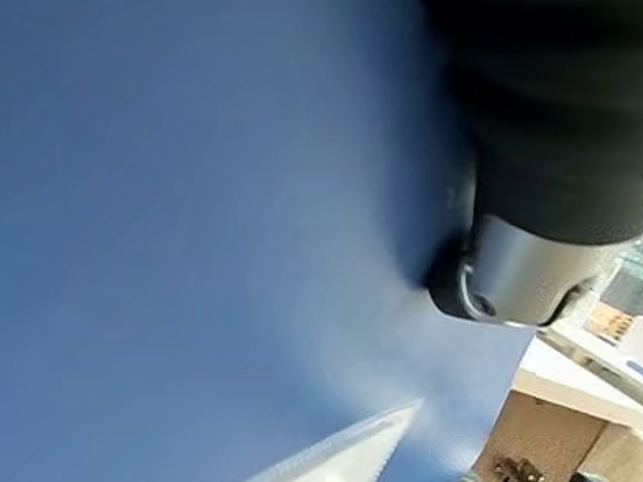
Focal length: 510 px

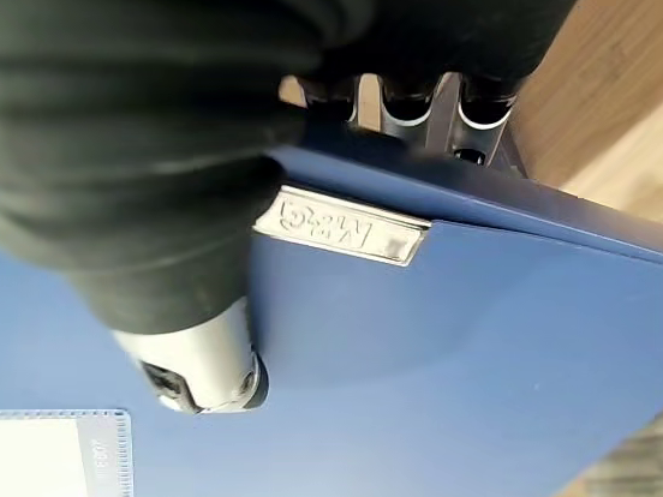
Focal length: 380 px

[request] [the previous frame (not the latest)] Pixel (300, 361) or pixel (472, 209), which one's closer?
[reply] pixel (472, 209)
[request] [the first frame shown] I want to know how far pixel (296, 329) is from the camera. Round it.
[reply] 0.10 m
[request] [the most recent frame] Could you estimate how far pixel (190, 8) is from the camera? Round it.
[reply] 0.04 m
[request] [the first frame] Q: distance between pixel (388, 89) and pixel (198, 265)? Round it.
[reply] 0.04 m
